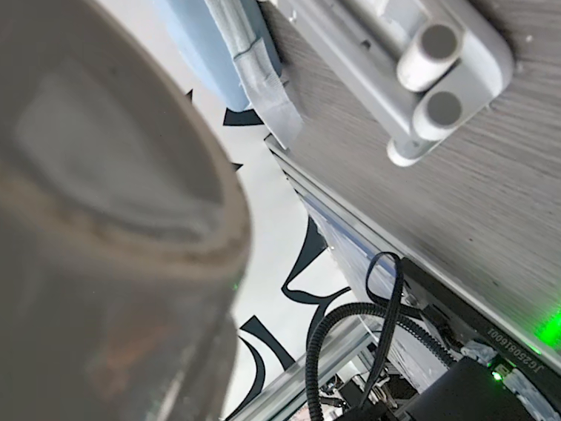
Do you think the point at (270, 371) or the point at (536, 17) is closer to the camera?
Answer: point at (536, 17)
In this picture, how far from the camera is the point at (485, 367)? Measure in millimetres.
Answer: 293
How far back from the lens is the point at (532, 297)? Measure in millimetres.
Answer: 241
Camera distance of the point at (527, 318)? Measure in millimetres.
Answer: 262
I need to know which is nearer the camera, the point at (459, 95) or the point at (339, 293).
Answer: point at (459, 95)
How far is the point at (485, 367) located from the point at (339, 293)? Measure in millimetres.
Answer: 384
